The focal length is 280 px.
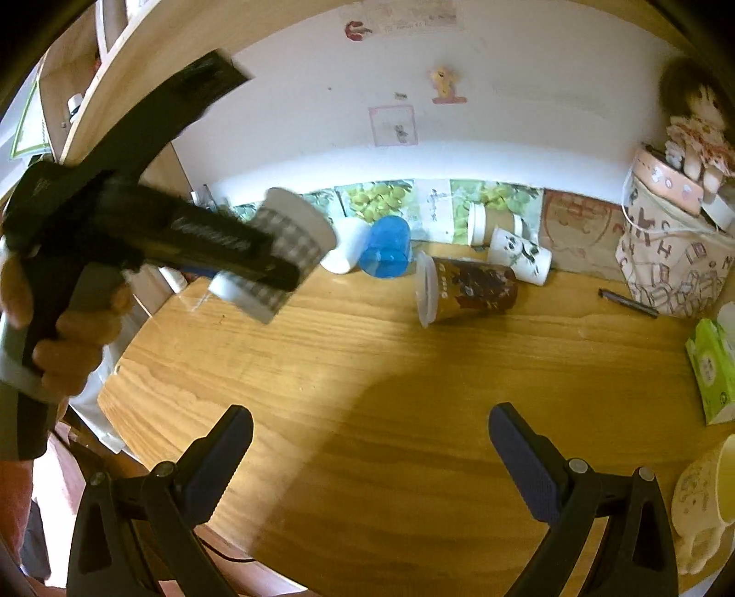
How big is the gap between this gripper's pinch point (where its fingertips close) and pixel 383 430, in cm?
15.7

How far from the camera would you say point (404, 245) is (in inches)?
15.78

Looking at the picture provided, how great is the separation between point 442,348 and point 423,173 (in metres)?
0.291

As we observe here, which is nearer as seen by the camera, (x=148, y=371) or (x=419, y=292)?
(x=419, y=292)

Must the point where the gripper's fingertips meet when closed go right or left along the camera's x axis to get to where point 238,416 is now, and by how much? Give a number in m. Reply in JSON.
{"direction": "left", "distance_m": 0.052}

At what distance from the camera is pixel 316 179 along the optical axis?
0.483 meters

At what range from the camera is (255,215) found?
17.4 centimetres

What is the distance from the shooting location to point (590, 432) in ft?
0.685

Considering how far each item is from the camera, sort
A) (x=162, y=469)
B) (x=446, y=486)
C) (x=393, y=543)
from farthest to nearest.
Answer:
(x=446, y=486), (x=393, y=543), (x=162, y=469)

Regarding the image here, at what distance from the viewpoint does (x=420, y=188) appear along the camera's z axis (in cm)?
43.7

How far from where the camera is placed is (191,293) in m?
0.552

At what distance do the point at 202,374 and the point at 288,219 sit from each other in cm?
32.1

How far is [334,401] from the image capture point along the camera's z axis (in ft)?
0.999

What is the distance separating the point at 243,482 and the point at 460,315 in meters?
0.310

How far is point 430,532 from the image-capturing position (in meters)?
0.193

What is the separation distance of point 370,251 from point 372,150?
7.26 inches

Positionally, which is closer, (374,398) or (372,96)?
(374,398)

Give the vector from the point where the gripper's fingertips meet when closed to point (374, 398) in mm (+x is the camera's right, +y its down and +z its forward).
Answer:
(2, 43, 168)

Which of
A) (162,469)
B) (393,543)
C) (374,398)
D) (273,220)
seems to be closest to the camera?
(162,469)

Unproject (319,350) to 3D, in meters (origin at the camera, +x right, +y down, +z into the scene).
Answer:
(-0.068, 0.033, 0.359)

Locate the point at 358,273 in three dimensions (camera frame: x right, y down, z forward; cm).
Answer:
(-2.2, -8.2, 45.1)

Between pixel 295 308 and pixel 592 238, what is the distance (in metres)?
0.523

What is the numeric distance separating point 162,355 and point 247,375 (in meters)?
0.237

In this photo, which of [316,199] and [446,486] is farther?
[316,199]

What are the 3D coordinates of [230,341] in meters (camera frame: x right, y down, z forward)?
(-0.223, 0.027, 0.408)

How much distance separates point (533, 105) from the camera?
0.857ft

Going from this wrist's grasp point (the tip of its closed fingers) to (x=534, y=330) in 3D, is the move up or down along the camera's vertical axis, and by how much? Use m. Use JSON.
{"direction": "up", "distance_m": 0.029}
